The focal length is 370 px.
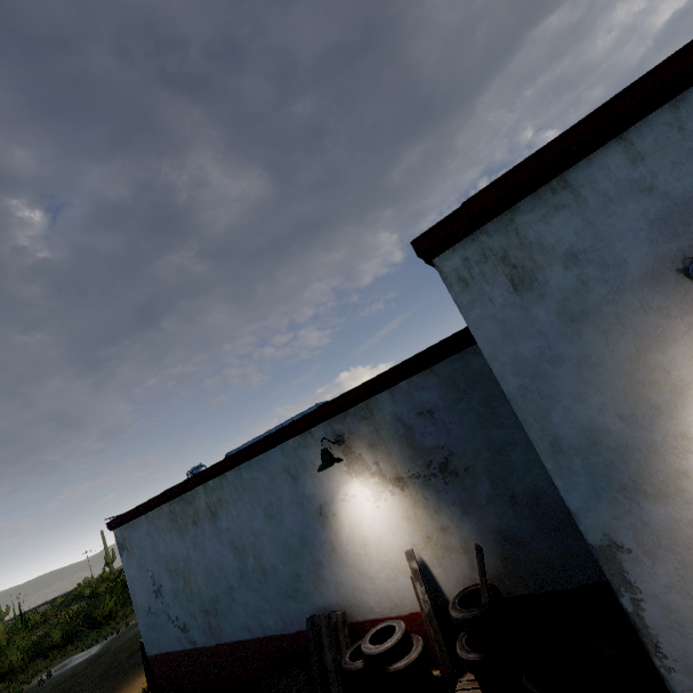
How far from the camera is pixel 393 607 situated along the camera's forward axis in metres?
5.67

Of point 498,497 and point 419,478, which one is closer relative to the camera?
point 498,497

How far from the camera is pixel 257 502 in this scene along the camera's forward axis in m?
7.13

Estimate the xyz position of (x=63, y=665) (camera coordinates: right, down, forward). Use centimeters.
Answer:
(-1483, 1671, 1907)

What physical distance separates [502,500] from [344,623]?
345cm

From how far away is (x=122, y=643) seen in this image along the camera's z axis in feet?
55.9

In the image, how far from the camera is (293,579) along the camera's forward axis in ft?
21.9

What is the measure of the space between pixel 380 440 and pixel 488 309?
307cm

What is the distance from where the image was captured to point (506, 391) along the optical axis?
332 cm

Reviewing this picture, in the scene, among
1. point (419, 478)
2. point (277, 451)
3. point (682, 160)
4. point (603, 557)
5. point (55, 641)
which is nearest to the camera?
point (682, 160)

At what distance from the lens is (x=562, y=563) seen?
449 cm

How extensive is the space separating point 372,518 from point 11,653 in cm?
2963

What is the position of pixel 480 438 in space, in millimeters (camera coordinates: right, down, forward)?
(1829, 1269, 4976)

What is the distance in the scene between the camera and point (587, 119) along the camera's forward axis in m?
2.91

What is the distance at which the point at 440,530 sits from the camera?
5279mm

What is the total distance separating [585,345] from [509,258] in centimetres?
97

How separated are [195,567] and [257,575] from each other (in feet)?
6.29

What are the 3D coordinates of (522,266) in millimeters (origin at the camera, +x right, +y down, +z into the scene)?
(1563, -707, 3242)

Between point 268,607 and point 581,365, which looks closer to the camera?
point 581,365

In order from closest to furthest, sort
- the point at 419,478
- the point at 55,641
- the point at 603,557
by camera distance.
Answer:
the point at 603,557, the point at 419,478, the point at 55,641

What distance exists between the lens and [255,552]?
718 cm

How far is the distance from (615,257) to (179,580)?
10191mm

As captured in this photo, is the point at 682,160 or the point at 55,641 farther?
the point at 55,641
